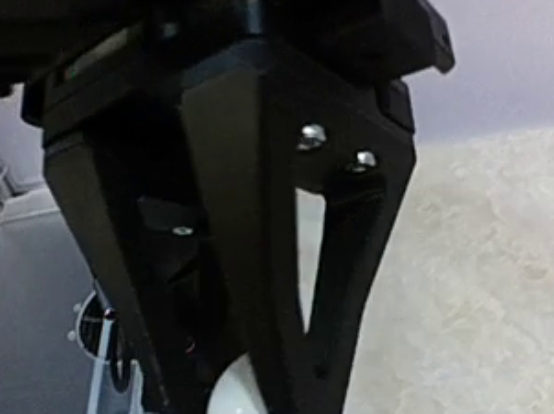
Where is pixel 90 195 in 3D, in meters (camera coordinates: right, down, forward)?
(-0.042, -0.003, 0.138)

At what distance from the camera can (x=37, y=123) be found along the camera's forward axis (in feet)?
0.53

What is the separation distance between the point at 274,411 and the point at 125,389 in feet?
1.25

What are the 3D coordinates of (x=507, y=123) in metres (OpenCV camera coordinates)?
(0.251, -0.093, 0.652)

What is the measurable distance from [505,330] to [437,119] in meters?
0.28

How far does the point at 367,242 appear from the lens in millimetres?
143

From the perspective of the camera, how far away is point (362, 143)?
5.45 inches

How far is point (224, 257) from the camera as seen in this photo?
0.391 ft

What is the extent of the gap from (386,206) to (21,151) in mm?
600

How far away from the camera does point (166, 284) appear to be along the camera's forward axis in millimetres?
144

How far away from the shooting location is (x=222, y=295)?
0.16m

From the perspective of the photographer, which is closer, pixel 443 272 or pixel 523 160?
pixel 443 272

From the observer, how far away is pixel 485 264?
0.49m

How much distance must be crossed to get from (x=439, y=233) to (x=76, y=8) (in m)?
0.46

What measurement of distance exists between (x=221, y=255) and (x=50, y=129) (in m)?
0.06

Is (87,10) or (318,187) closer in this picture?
(87,10)

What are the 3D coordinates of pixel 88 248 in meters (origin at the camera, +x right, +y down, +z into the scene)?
(-0.044, 0.009, 0.141)

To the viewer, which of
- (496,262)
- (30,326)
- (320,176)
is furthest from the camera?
(30,326)

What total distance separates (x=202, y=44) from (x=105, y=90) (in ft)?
0.10

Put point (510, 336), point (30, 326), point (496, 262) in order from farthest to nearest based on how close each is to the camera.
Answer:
1. point (30, 326)
2. point (496, 262)
3. point (510, 336)

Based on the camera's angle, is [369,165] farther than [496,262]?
No

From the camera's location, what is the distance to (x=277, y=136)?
11.4cm

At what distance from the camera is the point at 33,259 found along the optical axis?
1.970 ft
